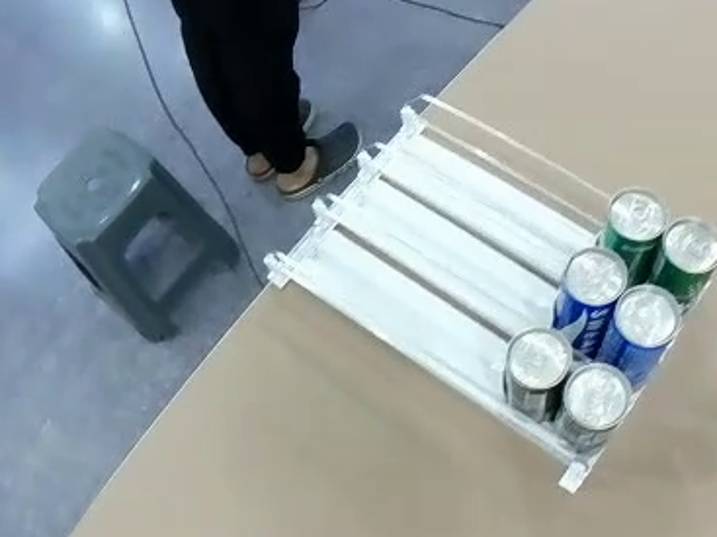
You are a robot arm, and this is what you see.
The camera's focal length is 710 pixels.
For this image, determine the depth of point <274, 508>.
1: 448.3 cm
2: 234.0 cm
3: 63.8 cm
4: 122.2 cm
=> 3: 63.8 cm
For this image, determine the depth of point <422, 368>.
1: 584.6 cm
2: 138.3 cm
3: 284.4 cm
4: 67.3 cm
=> 4: 67.3 cm
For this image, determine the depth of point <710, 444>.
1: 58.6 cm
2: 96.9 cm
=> 1: 58.6 cm
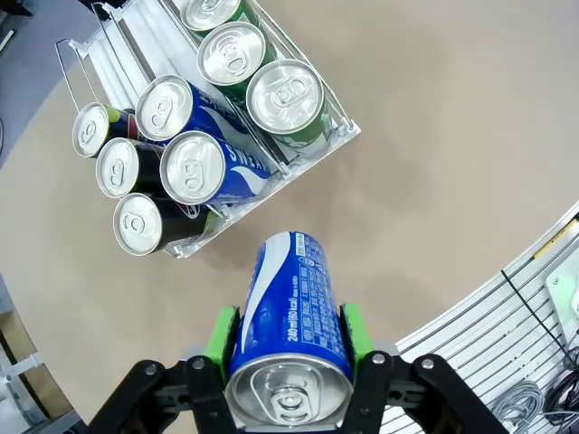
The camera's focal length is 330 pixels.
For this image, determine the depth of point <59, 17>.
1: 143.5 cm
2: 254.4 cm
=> 1: 143.5 cm
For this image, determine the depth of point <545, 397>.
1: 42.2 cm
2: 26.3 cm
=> 1: 42.2 cm
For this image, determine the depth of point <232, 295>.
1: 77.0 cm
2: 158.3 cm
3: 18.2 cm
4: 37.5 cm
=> 4: 37.5 cm
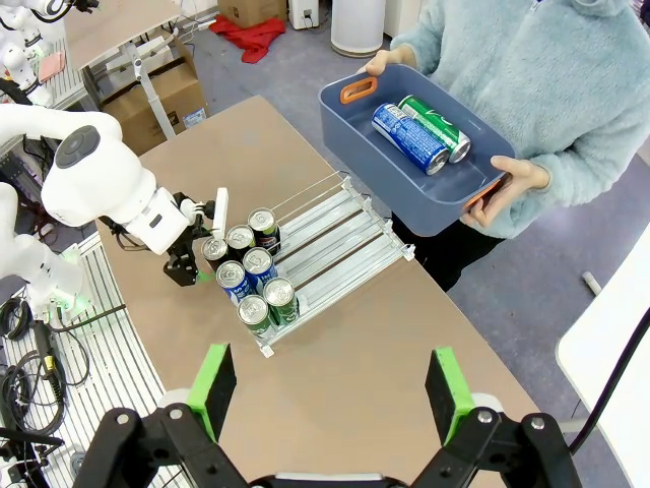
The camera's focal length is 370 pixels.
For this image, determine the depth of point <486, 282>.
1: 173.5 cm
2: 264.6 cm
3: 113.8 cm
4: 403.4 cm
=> 1: 173.5 cm
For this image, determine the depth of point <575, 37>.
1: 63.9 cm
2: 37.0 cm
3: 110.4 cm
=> 2: 37.0 cm
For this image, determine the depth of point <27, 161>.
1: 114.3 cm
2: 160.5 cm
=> 2: 160.5 cm
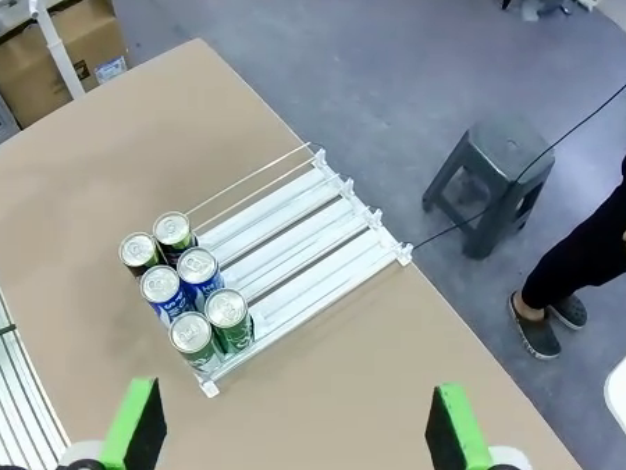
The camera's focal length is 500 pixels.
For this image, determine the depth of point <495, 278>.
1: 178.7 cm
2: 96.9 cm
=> 1: 178.7 cm
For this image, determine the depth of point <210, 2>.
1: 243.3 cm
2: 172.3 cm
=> 1: 243.3 cm
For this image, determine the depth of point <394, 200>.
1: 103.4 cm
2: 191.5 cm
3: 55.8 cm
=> 2: 191.5 cm
